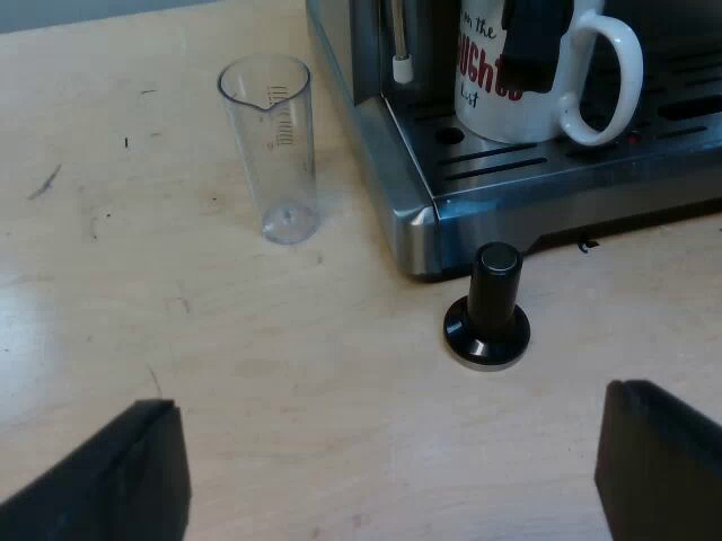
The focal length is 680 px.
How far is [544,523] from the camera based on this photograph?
32.9 centimetres

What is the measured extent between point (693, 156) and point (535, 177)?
0.10m

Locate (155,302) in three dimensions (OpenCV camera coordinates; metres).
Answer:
(-0.133, 0.009, 0.425)

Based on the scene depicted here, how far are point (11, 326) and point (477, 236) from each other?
0.28 m

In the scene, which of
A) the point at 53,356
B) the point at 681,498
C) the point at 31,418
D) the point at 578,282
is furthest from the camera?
the point at 578,282

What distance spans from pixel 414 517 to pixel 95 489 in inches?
10.52

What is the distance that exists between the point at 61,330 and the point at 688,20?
47.0 centimetres

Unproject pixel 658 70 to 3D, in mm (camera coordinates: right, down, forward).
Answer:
(200, -152, 480)

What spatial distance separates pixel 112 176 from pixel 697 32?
17.24 inches

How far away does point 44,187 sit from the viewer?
49.8cm

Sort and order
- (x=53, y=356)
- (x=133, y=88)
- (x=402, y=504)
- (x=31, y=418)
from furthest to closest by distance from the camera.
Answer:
(x=133, y=88) > (x=53, y=356) > (x=31, y=418) > (x=402, y=504)

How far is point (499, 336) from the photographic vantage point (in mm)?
381

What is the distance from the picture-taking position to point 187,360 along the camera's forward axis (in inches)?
15.59

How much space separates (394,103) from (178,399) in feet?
0.78

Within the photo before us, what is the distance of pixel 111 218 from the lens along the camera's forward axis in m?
0.47

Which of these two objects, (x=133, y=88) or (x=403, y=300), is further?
(x=133, y=88)

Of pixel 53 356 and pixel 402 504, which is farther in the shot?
pixel 53 356

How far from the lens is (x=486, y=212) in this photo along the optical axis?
15.61 inches

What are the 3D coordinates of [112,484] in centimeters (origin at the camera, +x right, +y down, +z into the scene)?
(-3.3, 2.5, 8.9)

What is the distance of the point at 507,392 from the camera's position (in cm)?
37.6

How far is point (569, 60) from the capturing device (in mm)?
386

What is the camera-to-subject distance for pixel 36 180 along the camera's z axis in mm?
503

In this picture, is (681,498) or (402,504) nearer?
(681,498)
